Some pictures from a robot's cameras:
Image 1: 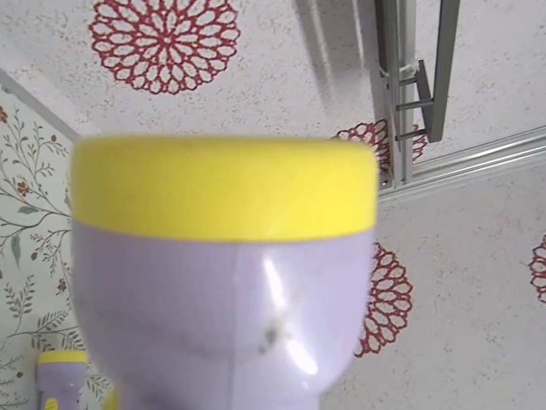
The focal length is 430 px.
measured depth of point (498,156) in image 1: 80.8 centimetres
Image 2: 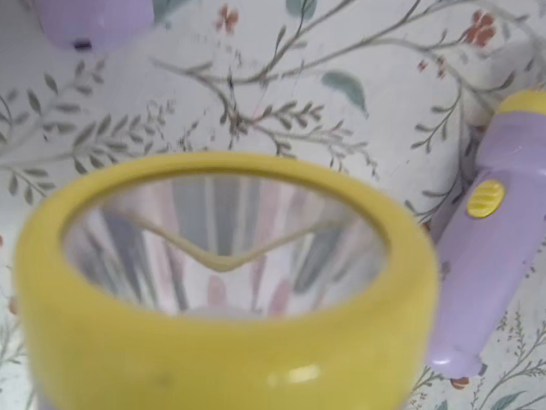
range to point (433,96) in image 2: 21.3 centimetres
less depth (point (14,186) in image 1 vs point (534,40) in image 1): Point (14,186) in image 1
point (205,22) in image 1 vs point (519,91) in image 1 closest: Point (205,22) in image 1
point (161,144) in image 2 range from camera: 17.4 centimetres
